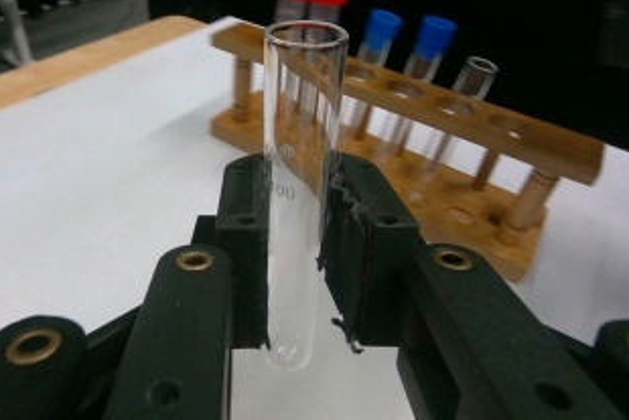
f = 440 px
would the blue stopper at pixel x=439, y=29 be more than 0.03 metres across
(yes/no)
no
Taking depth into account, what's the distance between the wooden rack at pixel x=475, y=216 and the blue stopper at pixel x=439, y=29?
approximately 0.123 metres
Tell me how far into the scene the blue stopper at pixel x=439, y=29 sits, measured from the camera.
approximately 0.236 metres
